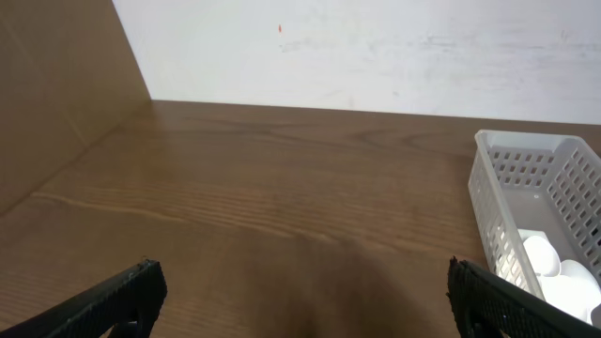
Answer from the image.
How much farther than pixel <488, 134> is pixel <102, 86> from the camera? Roughly is fine. Write numbers in words.
Twenty-one centimetres.
Find the depth of the plain brown panel located at <56, 94>. Roughly is fine. Write numbers in words.
Fifty-two centimetres.
I need to know: is pixel <251, 234> nearer the camera than the pale wall located at <377, 47> is? Return a boolean.
True
Compared with pixel <159, 282>, is pixel <326, 299> farther from the camera? Return a boolean.
True
